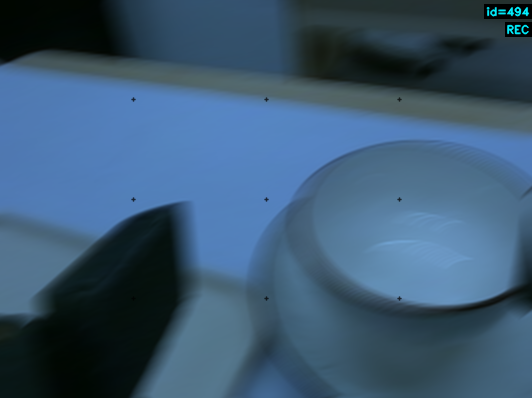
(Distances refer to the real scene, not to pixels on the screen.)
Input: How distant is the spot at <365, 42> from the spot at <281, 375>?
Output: 1.790m.
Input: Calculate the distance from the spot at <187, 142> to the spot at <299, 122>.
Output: 0.105m.
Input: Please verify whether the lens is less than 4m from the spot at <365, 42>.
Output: Yes.
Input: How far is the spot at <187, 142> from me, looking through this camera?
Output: 0.400m.
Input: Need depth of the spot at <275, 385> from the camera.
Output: 0.212m.
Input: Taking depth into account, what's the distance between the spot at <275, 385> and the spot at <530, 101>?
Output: 1.614m.
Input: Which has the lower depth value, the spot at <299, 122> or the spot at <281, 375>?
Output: The spot at <281, 375>.
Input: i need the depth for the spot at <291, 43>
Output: 1.456m.
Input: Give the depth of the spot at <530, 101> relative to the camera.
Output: 1.436m.
